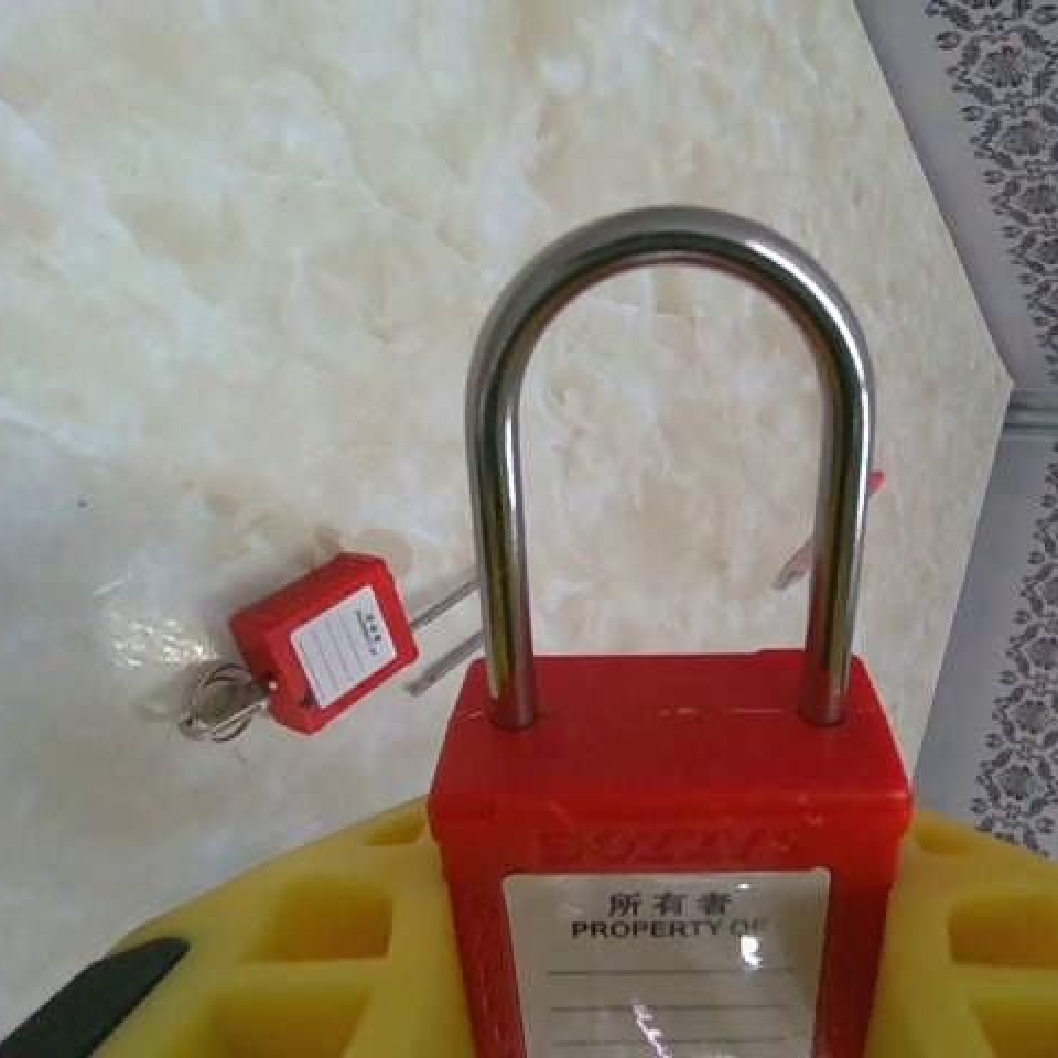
**Question:** If the robot picked up the red plastic block seen at 329,638, would it need to carry it left or right to reach the padlock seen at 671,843?
A: left B: right
**Answer:** B

**Question:** If the robot picked up the red plastic block seen at 329,638, which horizontal direction would it need to carry it to reach the steel shackle?
A: left B: right
**Answer:** B

**Question:** Take the padlock as the reference point: in the frame, is the steel shackle up or down from it?
A: down B: up
**Answer:** B

**Question:** Does the red plastic block seen at 329,638 have to move farther from or closer to the camera to get to the padlock?
A: farther B: closer
**Answer:** B

**Question:** Suppose the fingers open to 27mm. Is the red plastic block seen at 329,638 too wide to slip between them?
A: No B: Yes
**Answer:** B

**Question:** Which is it in the photo: is the red plastic block seen at 329,638 up or down from the steel shackle?
A: down B: up
**Answer:** A

